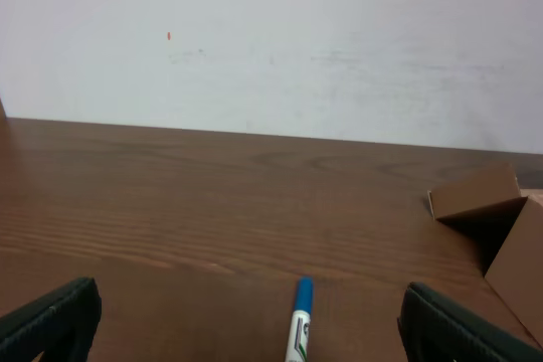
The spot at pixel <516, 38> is seven inches above the table.
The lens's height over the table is ten inches.
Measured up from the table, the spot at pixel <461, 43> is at seven inches.
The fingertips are seven inches off the table.
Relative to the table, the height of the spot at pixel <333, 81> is four inches.
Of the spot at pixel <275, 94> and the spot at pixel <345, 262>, the spot at pixel <275, 94> is higher.
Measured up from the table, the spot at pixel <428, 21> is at eight inches.
